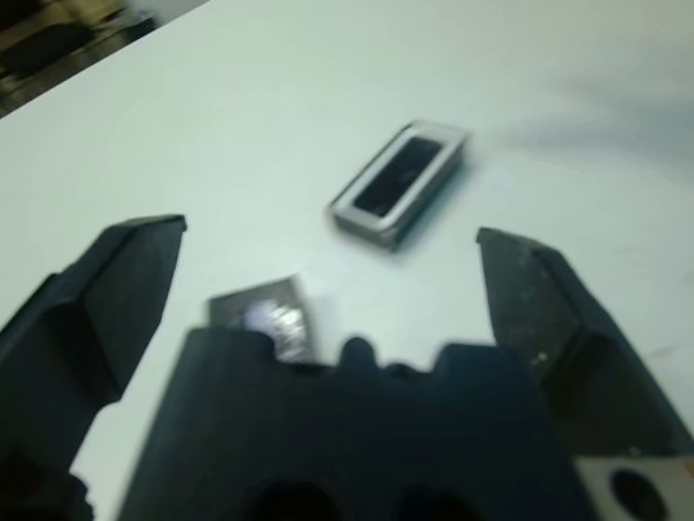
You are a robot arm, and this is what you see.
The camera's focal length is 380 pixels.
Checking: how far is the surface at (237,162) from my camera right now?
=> 33.1 cm
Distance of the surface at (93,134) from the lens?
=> 41.4 cm
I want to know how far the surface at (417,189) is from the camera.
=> 24.3 cm
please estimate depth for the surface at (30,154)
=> 41.6 cm
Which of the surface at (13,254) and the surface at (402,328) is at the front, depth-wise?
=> the surface at (402,328)
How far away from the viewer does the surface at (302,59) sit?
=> 43.6 cm
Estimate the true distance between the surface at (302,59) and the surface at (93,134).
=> 24.9 cm
